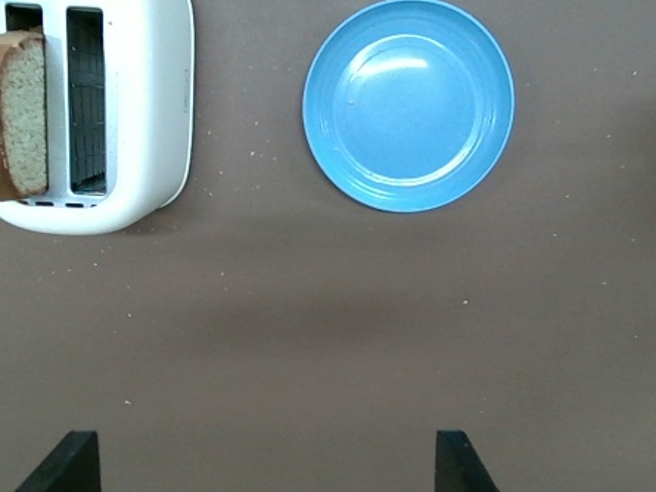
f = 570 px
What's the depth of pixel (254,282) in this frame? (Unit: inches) 23.3 inches, roughly.
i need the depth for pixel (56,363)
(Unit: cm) Around 60.2 centimetres.
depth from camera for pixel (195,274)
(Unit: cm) I'd say 58.6 centimetres.
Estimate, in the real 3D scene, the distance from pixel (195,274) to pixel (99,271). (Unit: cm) About 9.9 centimetres apart.
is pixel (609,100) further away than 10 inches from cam Yes.
